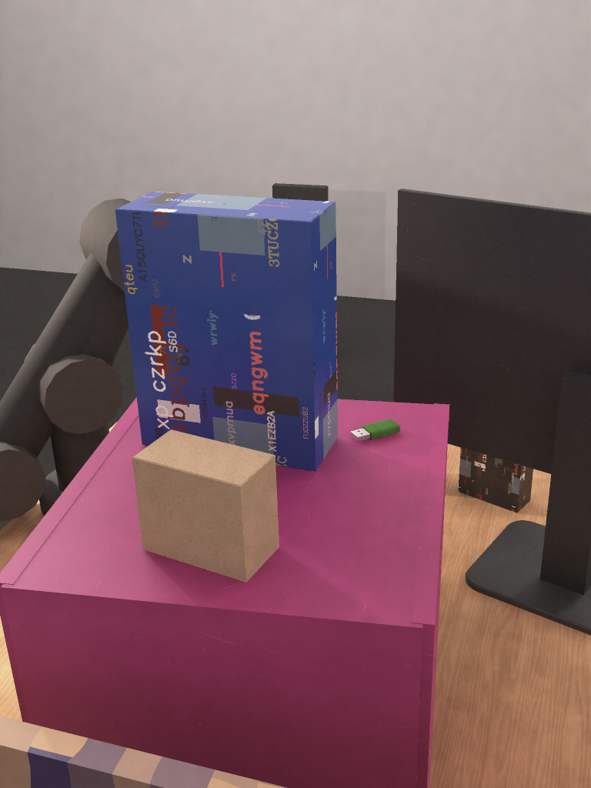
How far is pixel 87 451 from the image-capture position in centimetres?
124.0

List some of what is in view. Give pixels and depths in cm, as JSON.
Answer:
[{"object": "box", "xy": [234, 320], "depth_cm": 69.0}]

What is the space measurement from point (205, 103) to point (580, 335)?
12.130 feet

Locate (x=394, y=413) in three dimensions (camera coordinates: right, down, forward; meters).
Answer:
(0.088, 0.018, 0.812)

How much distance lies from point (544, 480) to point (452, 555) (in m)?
0.244

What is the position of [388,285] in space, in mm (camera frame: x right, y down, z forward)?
(458, -534, 4449)

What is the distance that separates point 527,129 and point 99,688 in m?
3.761

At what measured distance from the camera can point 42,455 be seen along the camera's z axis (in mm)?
3147

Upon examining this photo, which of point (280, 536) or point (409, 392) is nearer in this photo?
point (280, 536)

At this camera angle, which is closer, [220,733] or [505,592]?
[220,733]

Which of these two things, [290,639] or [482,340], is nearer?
[290,639]

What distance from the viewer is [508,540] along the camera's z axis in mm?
1186

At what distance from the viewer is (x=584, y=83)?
12.451 ft

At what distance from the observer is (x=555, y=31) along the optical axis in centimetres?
374.9

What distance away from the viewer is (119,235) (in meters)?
0.692

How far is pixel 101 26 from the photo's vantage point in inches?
171.73

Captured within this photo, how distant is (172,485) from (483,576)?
63.3 centimetres

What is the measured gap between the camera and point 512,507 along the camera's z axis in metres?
1.263
